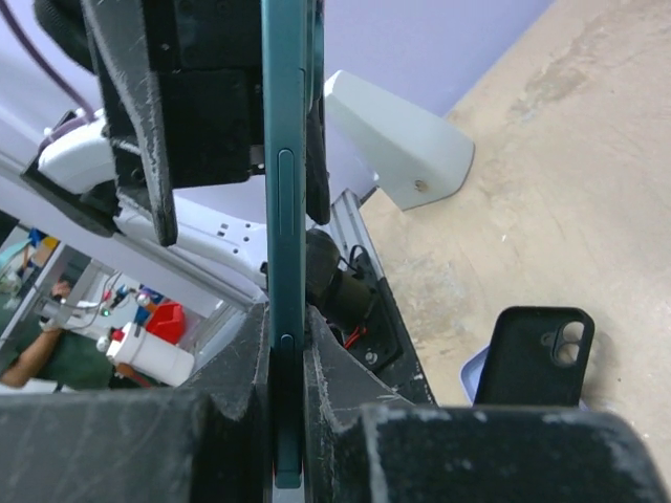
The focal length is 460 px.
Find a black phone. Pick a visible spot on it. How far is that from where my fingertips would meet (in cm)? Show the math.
Where the fingertips would meet: at (286, 338), depth ≈ 14.8 cm
Black phone: at (537, 357), depth ≈ 35.1 cm
Forward = object depth - fingertip depth = 35.1 - 14.8 = 20.3 cm
Right of the fingertips ≈ 19.2 cm
Down from the fingertips ≈ 5.2 cm
Distance = √(forward² + right² + down²) = √(20.3² + 19.2² + 5.2²) = 28.4 cm
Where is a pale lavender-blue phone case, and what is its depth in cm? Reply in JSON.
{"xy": [469, 379], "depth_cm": 40.7}
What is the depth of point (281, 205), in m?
0.10
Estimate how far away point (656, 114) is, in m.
0.39
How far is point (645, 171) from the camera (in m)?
0.38
